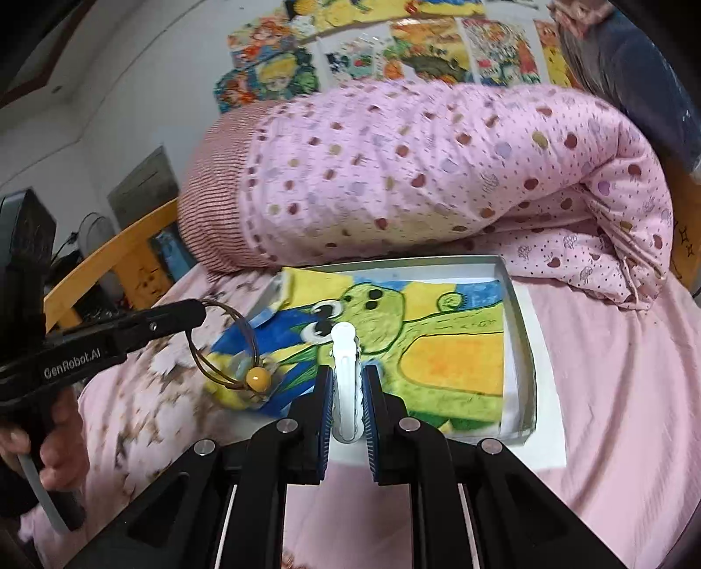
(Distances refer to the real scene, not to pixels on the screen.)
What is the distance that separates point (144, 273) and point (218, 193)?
0.946 ft

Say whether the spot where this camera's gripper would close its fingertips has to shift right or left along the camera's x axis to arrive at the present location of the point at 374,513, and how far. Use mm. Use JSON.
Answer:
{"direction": "right", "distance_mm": 22}

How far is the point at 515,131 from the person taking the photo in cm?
19.9

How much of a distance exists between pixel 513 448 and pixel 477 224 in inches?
9.99

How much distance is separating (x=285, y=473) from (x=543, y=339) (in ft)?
0.98

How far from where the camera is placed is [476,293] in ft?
1.06

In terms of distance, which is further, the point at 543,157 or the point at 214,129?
the point at 214,129

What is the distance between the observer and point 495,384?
224 millimetres

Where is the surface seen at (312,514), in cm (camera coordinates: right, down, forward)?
(-2.9, 17.8, 17.7)

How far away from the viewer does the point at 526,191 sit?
0.777 feet

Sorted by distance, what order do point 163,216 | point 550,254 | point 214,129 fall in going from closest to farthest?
point 550,254 < point 214,129 < point 163,216

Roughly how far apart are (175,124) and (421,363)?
5.150 feet

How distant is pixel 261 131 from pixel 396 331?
439mm

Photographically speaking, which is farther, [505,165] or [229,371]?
[229,371]

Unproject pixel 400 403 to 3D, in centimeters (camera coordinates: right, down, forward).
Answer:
(2.0, 3.6, 9.3)

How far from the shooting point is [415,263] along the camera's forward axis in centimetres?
36.9

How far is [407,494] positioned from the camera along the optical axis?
174mm

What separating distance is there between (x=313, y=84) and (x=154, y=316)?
3.555 feet

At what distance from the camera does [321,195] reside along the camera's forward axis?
0.35m

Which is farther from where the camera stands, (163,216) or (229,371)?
(163,216)

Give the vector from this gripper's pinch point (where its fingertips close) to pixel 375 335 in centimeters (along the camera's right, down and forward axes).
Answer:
(3.4, 0.0, 19.6)

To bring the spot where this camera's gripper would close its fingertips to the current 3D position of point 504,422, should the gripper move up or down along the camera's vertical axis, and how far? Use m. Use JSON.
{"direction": "down", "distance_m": 0.067}

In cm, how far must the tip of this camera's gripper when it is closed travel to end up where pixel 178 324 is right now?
10.7

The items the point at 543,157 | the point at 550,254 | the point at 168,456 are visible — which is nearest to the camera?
the point at 543,157

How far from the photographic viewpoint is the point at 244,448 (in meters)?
0.07

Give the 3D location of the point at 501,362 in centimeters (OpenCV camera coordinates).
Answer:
(16.0, 5.9, 24.0)

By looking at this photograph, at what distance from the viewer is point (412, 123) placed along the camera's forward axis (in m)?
0.29
